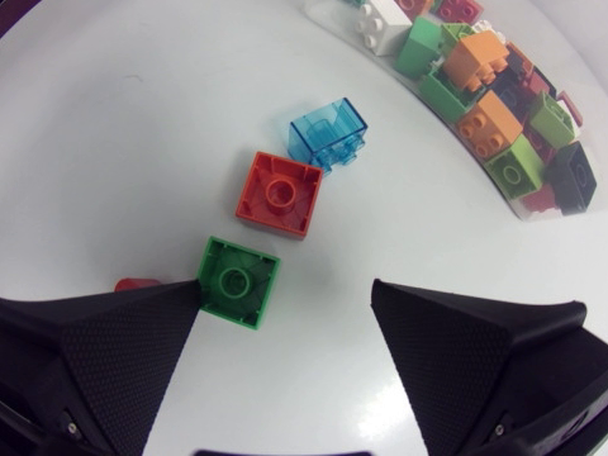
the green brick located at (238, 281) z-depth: 0.123 metres.
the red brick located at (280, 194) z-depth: 0.133 metres.
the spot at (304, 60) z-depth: 0.165 metres.
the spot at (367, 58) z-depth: 0.169 metres.
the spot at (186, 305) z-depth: 0.090 metres.
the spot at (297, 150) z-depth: 0.135 metres.
